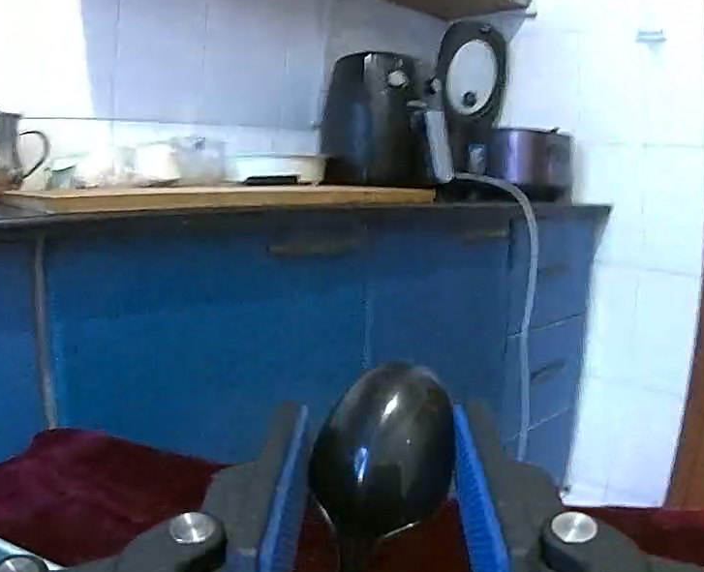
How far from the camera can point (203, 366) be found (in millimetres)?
716

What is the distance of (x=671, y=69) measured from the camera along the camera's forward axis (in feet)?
3.880

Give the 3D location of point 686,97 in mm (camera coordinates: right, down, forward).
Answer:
(769, -433, 1166)

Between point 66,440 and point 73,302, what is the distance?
0.591ft

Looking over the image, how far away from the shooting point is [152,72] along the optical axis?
43.38 inches

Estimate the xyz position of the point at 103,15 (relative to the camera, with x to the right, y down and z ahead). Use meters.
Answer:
(-0.494, -0.524, 1.007)

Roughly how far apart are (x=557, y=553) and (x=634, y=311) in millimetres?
1425

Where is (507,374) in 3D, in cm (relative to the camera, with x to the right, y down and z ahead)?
(32.0, 18.3, 118.9)

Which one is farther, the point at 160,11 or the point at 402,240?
the point at 160,11

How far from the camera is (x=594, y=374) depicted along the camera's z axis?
1.431 metres

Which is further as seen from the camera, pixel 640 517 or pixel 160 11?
pixel 160 11

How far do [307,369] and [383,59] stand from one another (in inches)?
25.23

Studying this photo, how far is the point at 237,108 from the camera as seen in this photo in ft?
4.094

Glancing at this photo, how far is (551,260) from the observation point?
48.90 inches

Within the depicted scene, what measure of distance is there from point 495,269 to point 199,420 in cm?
63.4

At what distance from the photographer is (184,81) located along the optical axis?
115.1 cm

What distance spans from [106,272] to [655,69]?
125.7 centimetres

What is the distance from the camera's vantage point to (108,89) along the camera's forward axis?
3.441ft

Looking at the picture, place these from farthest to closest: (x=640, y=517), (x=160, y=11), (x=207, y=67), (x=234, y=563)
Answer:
(x=207, y=67)
(x=160, y=11)
(x=640, y=517)
(x=234, y=563)

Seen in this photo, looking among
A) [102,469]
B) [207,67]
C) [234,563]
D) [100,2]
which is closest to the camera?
[234,563]

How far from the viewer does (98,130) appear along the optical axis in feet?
3.441

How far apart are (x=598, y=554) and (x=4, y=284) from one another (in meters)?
0.612

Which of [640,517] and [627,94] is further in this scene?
[627,94]
